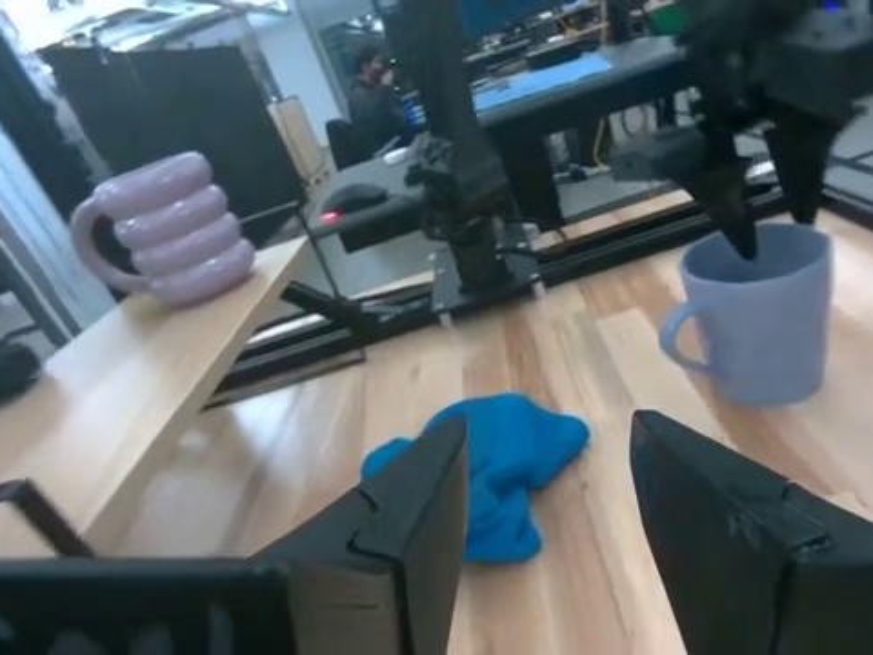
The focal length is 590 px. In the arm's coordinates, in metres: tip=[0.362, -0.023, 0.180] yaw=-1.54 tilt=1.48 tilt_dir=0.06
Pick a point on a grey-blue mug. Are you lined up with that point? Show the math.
Grey-blue mug: pixel (755, 306)
Where the gripper would land, going straight down: below the picture
Offset right in the picture: about 0.119 m
Offset up in the picture: about 0.223 m
Picture right, in the arm's axes = (cos(yaw), sin(yaw)) = (cos(-1.54), sin(-1.54)) = (0.031, -1.000)
Picture up, in the arm's axes = (-sin(yaw), cos(yaw)) = (1.000, 0.031)
Move = offset right * picture right + offset up * picture up = 0.119 * (0.031, -1.000) + 0.223 * (1.000, 0.031) = (0.227, -0.112) m
Goal = tip + move = (0.362, -0.023) + (0.227, -0.112) = (0.589, -0.135) m
Distance to move = sqrt(0.227^2 + (-0.112)^2) = 0.253 m
Lined up (within 0.02 m)? 0.253 >= 0.02, so no
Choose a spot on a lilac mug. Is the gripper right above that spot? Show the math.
Lilac mug: pixel (166, 206)
Where the gripper would land, going straight down: below the picture
Offset right in the picture: about -0.260 m
Offset up in the picture: about 0.347 m
Picture right, in the arm's axes = (cos(yaw), sin(yaw)) = (cos(-1.54), sin(-1.54)) = (0.031, -1.000)
Picture up, in the arm's axes = (-sin(yaw), cos(yaw)) = (1.000, 0.031)
Move = offset right * picture right + offset up * picture up = -0.260 * (0.031, -1.000) + 0.347 * (1.000, 0.031) = (0.339, 0.271) m
Goal = tip + move = (0.362, -0.023) + (0.339, 0.271) = (0.701, 0.248) m
Distance to move = sqrt(0.339^2 + 0.271^2) = 0.434 m
Lined up (within 0.02 m)? 0.434 >= 0.02, so no
